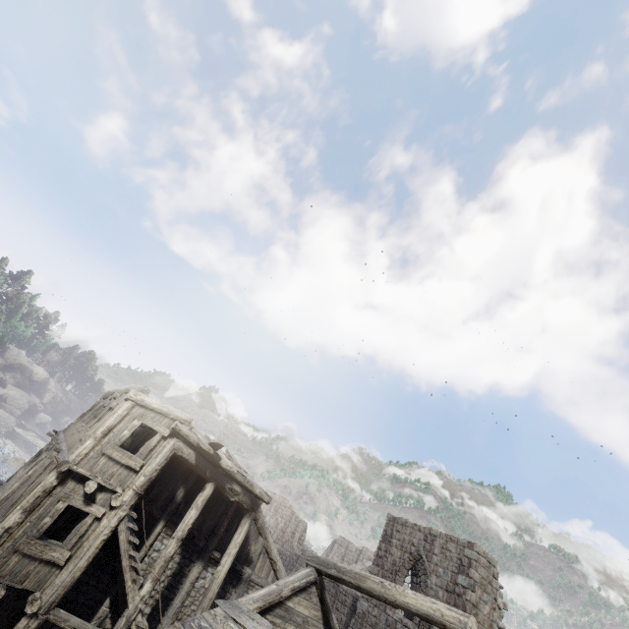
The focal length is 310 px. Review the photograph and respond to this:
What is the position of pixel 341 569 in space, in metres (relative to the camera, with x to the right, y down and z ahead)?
(0.77, 7.29, 8.98)

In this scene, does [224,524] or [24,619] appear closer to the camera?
[24,619]

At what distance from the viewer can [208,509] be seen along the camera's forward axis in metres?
13.8

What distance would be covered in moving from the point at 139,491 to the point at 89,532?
157 cm

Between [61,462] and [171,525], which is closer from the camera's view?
[61,462]

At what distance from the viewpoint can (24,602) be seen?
9.80 m

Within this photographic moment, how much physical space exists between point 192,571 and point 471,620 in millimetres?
11213

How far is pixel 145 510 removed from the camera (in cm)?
1234

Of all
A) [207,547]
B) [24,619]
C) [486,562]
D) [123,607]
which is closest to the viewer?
[24,619]

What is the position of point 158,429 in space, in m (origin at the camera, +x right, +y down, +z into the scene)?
(-5.63, 4.18, 11.38)

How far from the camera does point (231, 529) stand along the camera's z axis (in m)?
14.2

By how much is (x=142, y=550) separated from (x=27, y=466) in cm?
757

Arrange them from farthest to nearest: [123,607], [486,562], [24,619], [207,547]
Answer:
[486,562]
[207,547]
[123,607]
[24,619]

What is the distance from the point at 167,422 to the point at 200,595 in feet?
25.2

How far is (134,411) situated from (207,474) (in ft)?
11.9

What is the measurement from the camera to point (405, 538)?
18.4 m

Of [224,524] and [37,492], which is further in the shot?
[224,524]

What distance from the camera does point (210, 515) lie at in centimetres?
1380

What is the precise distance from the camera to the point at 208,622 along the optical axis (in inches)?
268

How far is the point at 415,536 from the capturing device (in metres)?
18.1

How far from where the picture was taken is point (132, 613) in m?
9.71

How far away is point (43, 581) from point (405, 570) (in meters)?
16.5

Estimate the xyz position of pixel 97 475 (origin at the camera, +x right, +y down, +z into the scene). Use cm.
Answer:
(-697, 517, 1012)
